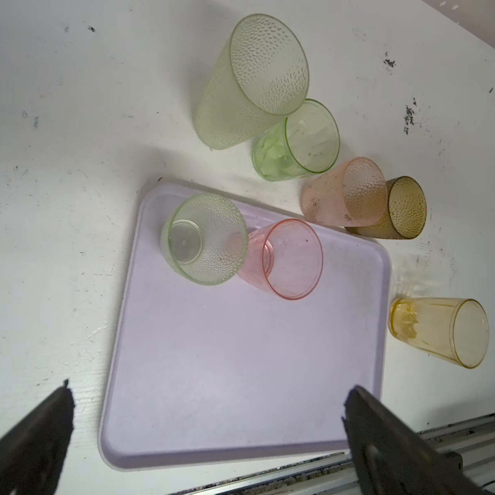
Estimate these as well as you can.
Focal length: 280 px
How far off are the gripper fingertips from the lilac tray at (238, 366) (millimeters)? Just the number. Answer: 252
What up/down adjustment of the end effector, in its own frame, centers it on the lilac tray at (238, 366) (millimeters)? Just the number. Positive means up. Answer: -183
